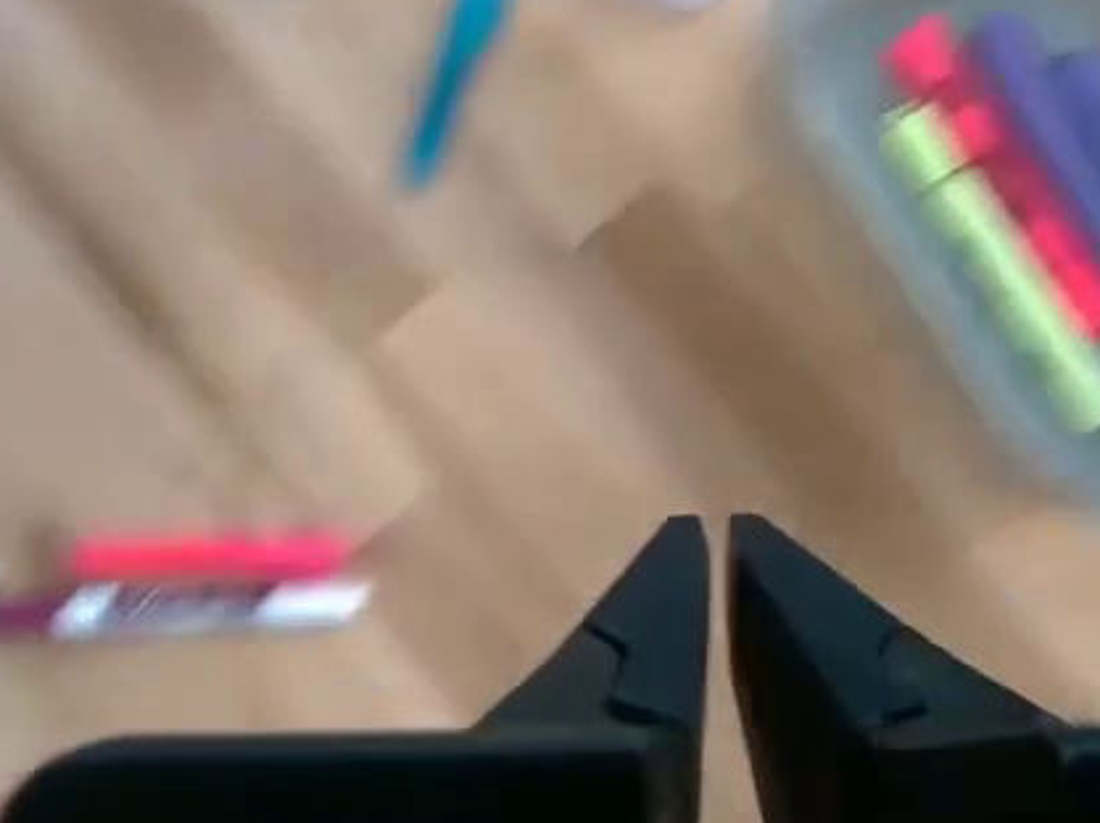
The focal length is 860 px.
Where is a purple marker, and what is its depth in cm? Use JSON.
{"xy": [1003, 43], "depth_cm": 28.6}
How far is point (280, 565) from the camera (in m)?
0.27
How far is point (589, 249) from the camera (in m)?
0.29
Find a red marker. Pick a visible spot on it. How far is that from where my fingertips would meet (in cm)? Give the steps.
Where the fingertips would meet: at (721, 549), depth ≈ 10.9 cm
Red marker: at (164, 557), depth ≈ 27.2 cm
Forward = object depth − fingertip depth = 27.2 − 10.9 = 16.3 cm
Right of the fingertips ≈ -16.2 cm
Down from the fingertips ≈ 3.1 cm
Straight-line distance = √(forward² + right² + down²) = √(16.3² + (-16.2)² + 3.1²) = 23.2 cm
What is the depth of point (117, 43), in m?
0.29
